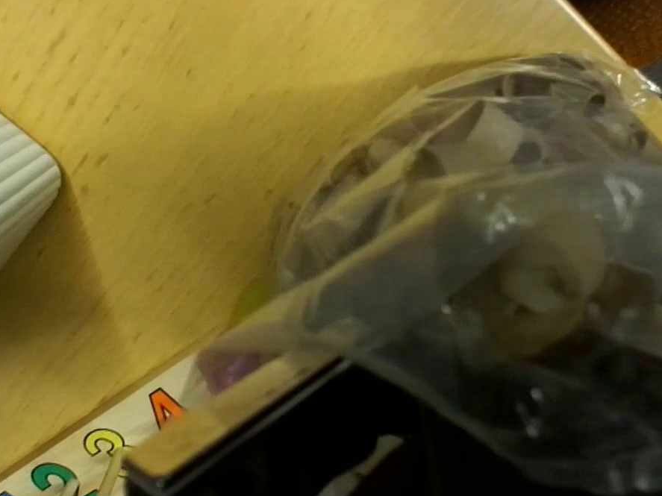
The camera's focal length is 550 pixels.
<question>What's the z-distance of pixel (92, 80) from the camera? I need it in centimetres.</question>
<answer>24.6cm</answer>
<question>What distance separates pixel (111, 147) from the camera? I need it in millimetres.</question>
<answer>258mm</answer>
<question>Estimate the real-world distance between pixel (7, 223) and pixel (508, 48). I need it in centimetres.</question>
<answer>21.5cm</answer>
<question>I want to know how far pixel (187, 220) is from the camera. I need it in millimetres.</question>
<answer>271mm</answer>
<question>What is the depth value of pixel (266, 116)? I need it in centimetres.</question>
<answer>24.8cm</answer>
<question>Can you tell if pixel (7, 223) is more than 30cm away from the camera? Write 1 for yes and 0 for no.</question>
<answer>0</answer>
